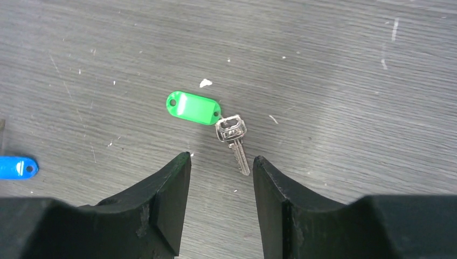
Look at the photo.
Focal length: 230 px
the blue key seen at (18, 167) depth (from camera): 213 mm.
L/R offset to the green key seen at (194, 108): Left: 23 mm.
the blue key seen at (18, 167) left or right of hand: Left.
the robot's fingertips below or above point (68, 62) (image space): Below.
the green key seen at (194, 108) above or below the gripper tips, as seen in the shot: Above.
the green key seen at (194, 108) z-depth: 197 mm.
